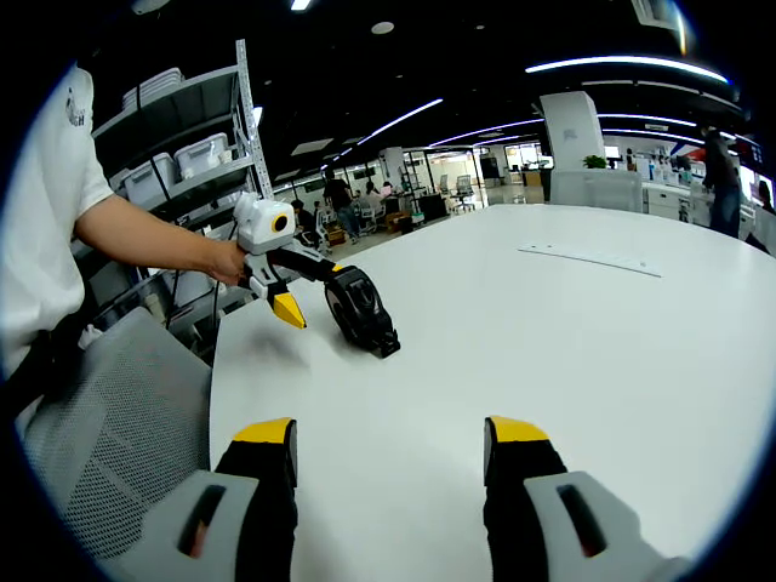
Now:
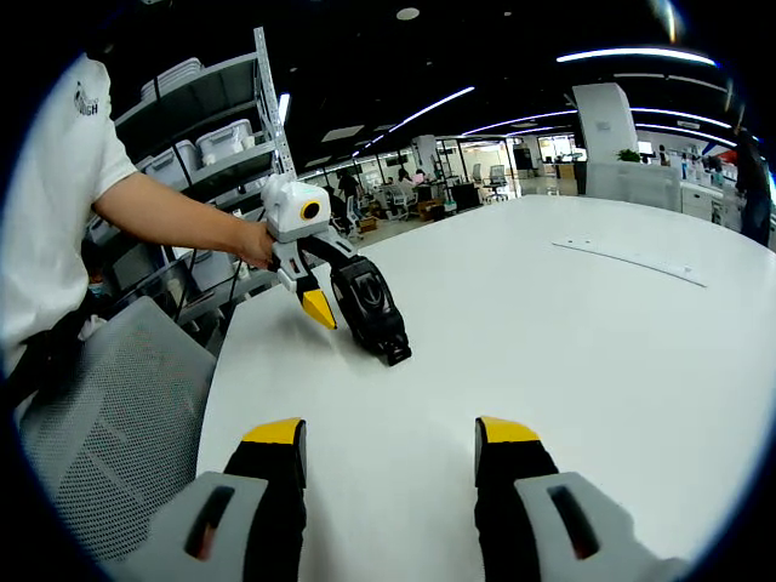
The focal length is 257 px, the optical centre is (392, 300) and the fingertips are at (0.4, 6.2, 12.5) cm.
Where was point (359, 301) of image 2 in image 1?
[354, 304]
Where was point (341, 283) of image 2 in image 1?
[336, 289]
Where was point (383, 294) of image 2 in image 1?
[374, 297]
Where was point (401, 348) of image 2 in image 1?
[392, 342]
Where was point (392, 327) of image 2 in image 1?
[382, 326]
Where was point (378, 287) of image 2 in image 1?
[370, 292]
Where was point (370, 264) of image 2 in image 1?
[360, 272]
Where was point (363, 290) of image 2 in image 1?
[357, 294]
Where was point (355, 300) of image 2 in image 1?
[351, 303]
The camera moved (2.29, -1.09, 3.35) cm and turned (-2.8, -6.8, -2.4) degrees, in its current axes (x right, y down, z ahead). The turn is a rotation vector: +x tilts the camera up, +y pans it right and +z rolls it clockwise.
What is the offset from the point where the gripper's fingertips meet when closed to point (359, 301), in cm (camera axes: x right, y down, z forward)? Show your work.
Same point in image 1: (354, 304)
Lens distortion: small
Corrected for the turn = (354, 304) rotated by (2.8, 6.8, 2.4) degrees = (385, 291)
Disparity in x = 385 − 359 = 26 px
Pixels from centre = 385 − 392 = -7 px
Depth = (focal length × move right − pixels from centre × move ahead) / disparity = (257 × 2.29 − (-7) × 3.35) / 26 = (588.53 − (-23.45)) / 26 = 611.98 / 26 = 23.5 cm
Right of the camera = (x − centre x) × depth / focal length = (359 − 392) × 23.5 / 257 = -3.0 cm
Down from the camera = (y − centre y) × depth / focal length = (301 − 300) × 23.5 / 257 = 0.1 cm
Offset = (right, down, depth) − fingertips = (-3.0, 0.1, 23.5) − (0.4, 6.2, 12.5) = (-3.4, -6.1, 11.0) cm
Between the fingers? no
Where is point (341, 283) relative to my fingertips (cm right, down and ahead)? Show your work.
Same point in image 1: (336, 289)
Lens distortion: small
Corrected for the turn = (336, 289) rotated by (2.8, 6.8, 2.4) degrees = (368, 275)
Disparity in x = 368 − 341 = 27 px
Pixels from centre = 368 − 392 = -24 px
Depth = (focal length × move right − pixels from centre × move ahead) / disparity = (257 × 2.29 − (-24) × 3.35) / 27 = (588.53 − (-80.4)) / 27 = 668.93 / 27 = 24.8 cm
Right of the camera = (x − centre x) × depth / focal length = (341 − 392) × 24.8 / 257 = -4.9 cm
Down from the camera = (y − centre y) × depth / focal length = (283 − 300) × 24.8 / 257 = -1.6 cm
Offset = (right, down, depth) − fingertips = (-4.9, -1.6, 24.8) − (0.4, 6.2, 12.5) = (-5.3, -7.8, 12.3) cm
Between the fingers? no
